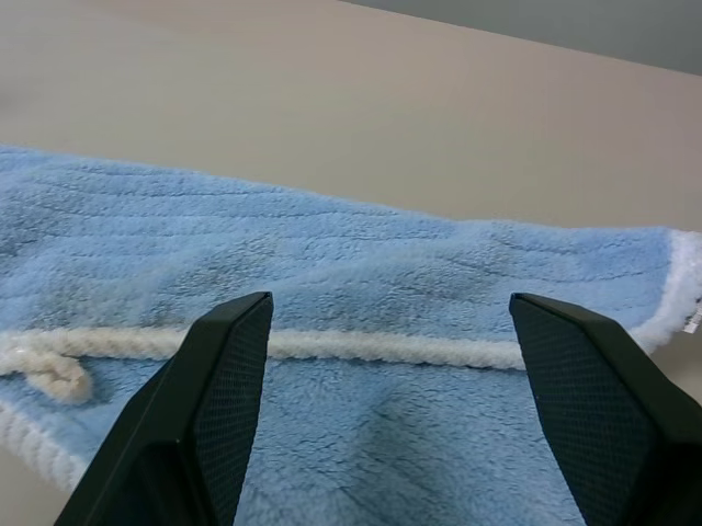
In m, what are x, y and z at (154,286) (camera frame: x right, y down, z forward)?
(-0.069, 0.009, 0.157)

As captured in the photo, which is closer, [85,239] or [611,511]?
[611,511]

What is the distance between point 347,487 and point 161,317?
0.082 m

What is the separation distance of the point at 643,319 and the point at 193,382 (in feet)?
0.532

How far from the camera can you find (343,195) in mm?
213

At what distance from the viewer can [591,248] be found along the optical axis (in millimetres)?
183

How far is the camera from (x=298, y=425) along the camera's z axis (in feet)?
0.419

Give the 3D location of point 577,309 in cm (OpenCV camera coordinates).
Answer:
(4.5, 0.9, 8.4)

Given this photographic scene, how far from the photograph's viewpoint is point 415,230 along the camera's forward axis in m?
0.192

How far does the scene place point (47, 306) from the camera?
14.8cm

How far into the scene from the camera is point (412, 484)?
120 mm

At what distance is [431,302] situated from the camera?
0.511 feet

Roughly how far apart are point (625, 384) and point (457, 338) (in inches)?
3.34

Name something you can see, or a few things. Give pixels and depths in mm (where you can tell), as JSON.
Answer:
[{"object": "hem", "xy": [362, 349], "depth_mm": 143}, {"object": "loop tag", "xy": [55, 378]}]

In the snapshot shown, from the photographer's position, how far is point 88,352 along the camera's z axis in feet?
0.449

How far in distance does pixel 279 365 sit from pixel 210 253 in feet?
0.196

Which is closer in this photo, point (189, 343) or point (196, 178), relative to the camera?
point (189, 343)

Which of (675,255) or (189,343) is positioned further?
(675,255)
